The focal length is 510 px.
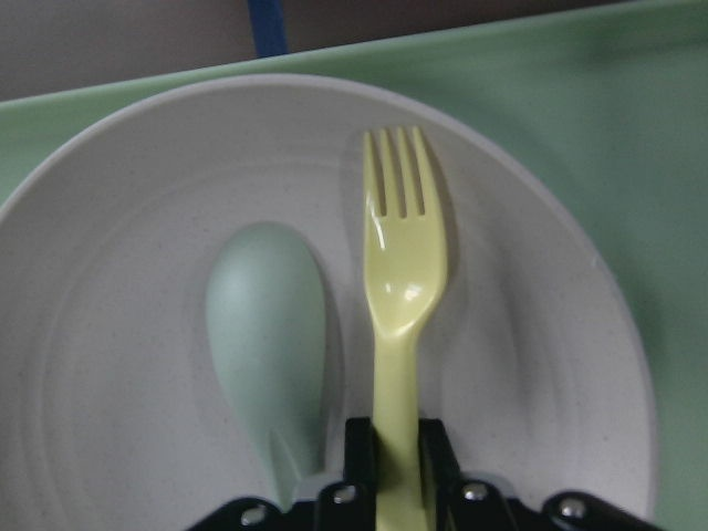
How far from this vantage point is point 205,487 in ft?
0.544

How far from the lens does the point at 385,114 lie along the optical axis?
0.139m

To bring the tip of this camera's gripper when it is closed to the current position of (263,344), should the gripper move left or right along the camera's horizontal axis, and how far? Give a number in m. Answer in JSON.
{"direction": "left", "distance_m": 0.038}

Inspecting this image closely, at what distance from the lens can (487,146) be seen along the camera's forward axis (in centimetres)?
13.3

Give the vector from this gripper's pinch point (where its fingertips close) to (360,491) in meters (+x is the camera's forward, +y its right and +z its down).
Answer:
(-0.046, -0.011, -0.008)

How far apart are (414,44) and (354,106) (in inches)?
1.37

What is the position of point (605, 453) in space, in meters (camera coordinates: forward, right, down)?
(0.141, 0.069, 0.051)

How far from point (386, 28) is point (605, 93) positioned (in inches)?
2.78

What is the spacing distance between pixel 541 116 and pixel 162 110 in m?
0.111

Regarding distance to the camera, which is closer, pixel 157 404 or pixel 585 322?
pixel 585 322

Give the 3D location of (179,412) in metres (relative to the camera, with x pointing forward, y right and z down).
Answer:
(0.166, -0.057, 0.047)

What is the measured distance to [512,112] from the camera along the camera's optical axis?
0.159 m

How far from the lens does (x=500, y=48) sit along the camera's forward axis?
157mm

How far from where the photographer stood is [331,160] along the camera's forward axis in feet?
0.506

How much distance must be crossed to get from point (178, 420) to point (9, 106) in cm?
11.7

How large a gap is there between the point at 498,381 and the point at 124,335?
4.64 inches

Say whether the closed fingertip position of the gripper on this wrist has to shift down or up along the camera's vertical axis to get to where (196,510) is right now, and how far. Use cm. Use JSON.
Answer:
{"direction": "down", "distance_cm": 2.1}

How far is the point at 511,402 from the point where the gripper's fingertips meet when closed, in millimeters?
39

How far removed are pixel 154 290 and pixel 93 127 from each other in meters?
0.052

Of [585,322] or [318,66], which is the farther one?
[318,66]

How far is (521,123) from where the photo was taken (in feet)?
0.523

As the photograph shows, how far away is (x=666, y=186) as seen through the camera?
15.6 centimetres

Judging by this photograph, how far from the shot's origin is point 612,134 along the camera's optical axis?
15.7 cm

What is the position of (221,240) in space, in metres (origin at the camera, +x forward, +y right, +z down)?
(0.161, -0.042, -0.008)
